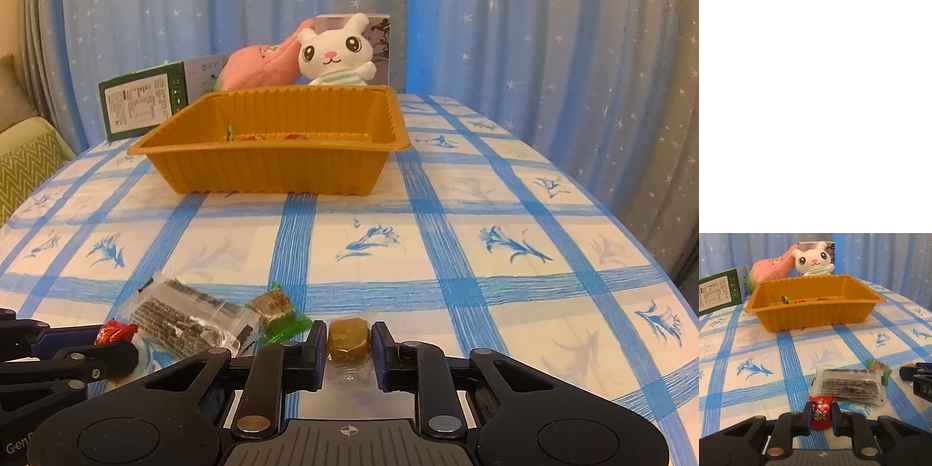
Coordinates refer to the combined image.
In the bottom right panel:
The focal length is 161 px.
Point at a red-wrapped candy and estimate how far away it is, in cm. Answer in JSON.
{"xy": [821, 413], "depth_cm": 14.5}
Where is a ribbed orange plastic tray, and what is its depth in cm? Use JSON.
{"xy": [814, 312], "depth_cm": 29.4}
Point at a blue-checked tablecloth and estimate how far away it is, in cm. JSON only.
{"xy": [741, 351], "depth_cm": 27.0}
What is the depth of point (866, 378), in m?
0.19
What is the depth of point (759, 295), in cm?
32.9
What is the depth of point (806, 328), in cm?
32.4
